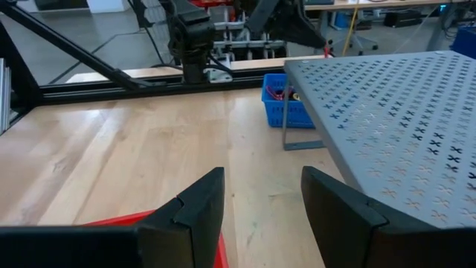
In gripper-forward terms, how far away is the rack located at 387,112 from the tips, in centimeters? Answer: Roughly 9.6 cm.
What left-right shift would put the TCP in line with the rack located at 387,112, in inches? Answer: 4.4 in right.
